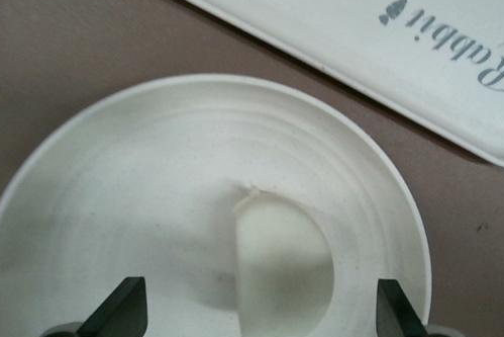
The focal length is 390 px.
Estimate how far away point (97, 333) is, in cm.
11.5
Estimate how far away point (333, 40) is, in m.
0.187
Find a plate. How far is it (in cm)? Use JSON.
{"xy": [112, 200], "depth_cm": 17.7}
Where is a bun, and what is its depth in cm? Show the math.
Pixel: (283, 266)
Edges: (236, 269), (333, 265)
Apparent size = sqrt((333 - 236)^2 + (269 - 265)^2) = 97 px
Actual size ≈ 4.5 cm
Distance from the camera = focal length * actual size / apparent size = 390 * 4.5 / 97 = 18.1 cm
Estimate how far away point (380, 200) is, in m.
0.185
